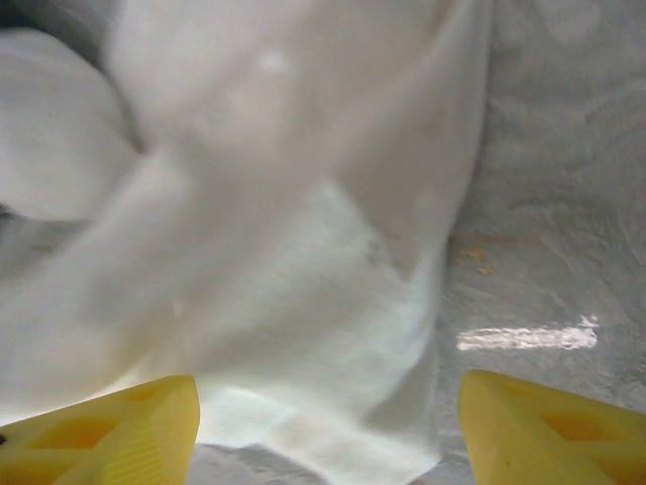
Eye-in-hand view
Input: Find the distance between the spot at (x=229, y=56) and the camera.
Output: 14.8 cm
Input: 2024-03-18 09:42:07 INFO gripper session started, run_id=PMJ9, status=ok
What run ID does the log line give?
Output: PMJ9
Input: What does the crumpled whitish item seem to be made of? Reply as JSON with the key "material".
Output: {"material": "fabric"}
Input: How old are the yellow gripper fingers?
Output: The photo can't show how old they are.
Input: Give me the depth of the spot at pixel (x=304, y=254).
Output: 11.3 cm
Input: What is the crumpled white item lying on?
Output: a grey, marked surface
